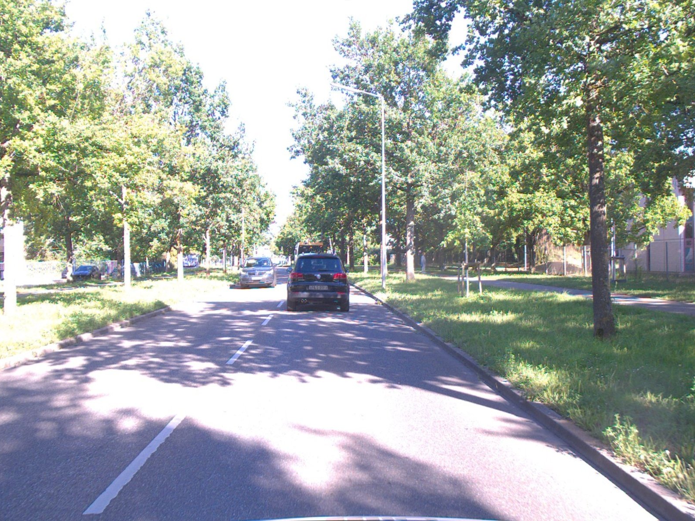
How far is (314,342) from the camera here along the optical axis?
42.3 feet

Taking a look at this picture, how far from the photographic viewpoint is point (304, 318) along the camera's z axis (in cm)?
1805

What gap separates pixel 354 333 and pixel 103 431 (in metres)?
8.65

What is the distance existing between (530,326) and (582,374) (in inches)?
209

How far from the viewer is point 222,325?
16384 mm

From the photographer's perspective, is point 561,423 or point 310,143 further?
point 310,143

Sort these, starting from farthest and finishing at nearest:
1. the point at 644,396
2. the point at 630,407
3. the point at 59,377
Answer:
the point at 59,377, the point at 644,396, the point at 630,407

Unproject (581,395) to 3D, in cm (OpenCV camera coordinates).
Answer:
(229, 125, 685)

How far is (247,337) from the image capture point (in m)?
13.7

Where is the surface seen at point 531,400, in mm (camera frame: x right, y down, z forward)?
(1909, 1392, 7315)

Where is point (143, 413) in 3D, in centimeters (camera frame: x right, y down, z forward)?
(-203, 145, 699)

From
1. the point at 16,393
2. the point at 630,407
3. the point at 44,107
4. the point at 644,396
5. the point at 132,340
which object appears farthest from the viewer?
the point at 44,107

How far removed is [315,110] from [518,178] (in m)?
14.6

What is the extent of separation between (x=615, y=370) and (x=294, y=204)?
63.6m

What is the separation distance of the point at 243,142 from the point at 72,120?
24993mm

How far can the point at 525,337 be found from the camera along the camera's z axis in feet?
37.6

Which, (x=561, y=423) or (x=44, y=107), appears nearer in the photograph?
(x=561, y=423)

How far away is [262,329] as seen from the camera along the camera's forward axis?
49.4 ft

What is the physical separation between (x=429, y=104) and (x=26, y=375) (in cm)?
2598

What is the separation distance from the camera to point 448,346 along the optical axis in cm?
1221

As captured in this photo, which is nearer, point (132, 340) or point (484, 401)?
point (484, 401)

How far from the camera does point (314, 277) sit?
19.5 metres

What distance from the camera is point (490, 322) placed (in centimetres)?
1399
